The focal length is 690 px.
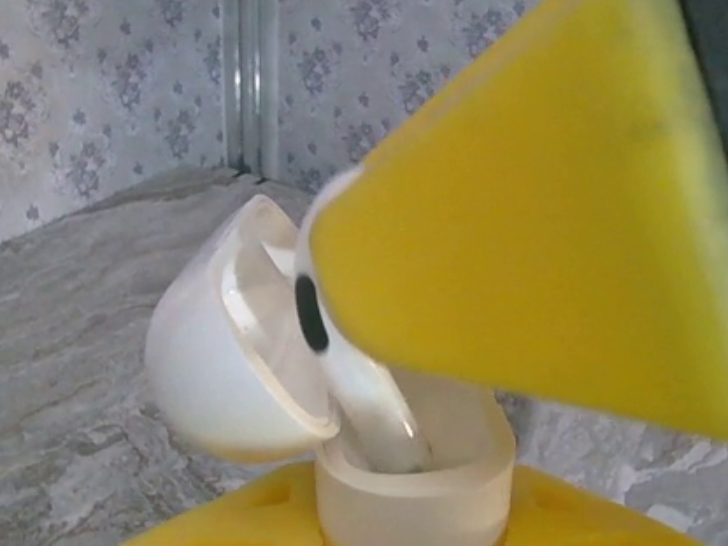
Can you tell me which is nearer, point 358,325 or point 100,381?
point 358,325

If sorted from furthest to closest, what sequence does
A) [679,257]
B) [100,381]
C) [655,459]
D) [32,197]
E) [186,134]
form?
1. [186,134]
2. [32,197]
3. [100,381]
4. [655,459]
5. [679,257]

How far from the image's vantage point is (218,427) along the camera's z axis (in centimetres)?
6.5

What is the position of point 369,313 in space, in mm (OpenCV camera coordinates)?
(1, 4, 61)

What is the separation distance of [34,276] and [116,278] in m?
0.058

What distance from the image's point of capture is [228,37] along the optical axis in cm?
69.5

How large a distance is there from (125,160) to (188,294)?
618mm

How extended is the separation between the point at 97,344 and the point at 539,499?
16.45 inches

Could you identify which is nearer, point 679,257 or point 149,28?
point 679,257

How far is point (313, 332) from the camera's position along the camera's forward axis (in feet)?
0.230

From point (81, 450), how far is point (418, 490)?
1.158ft

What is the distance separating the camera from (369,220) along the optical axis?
0.058m

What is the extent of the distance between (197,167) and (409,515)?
67.9 cm

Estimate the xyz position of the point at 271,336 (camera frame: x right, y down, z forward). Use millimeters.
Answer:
(-9, 6, 66)

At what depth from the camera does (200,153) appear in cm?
72.8

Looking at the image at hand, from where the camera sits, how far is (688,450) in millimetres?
397

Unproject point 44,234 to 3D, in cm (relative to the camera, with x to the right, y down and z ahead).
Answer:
(-25.7, -3.2, 56.6)

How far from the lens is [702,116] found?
0.041m

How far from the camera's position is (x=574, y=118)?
4.4 cm

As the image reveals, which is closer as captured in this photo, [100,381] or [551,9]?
[551,9]

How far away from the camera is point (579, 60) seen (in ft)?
0.140

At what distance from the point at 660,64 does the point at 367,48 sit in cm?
65.1

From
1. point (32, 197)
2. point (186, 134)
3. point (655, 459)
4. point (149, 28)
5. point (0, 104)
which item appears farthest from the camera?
point (186, 134)
